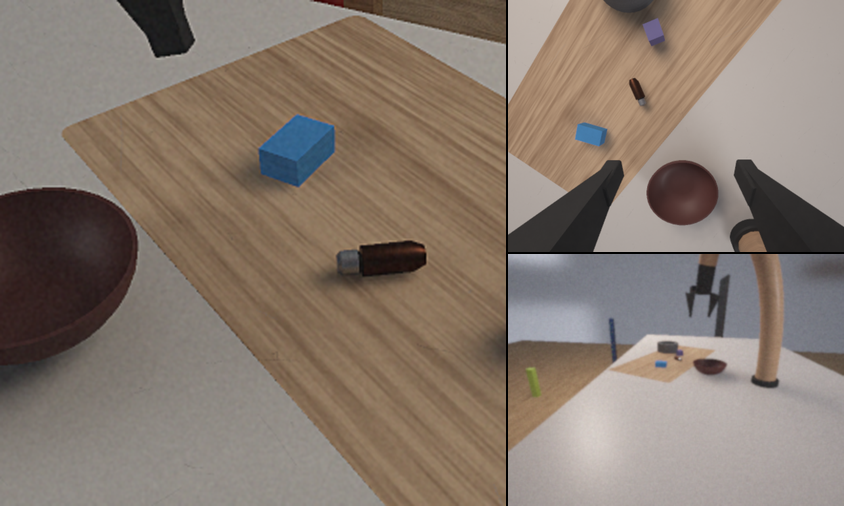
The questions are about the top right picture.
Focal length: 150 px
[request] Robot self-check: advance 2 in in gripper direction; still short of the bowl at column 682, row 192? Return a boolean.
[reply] True
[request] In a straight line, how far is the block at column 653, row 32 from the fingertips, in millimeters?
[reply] 229
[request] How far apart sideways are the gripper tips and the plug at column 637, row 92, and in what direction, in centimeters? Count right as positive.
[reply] -7.1
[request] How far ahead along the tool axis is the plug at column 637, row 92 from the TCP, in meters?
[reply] 0.189
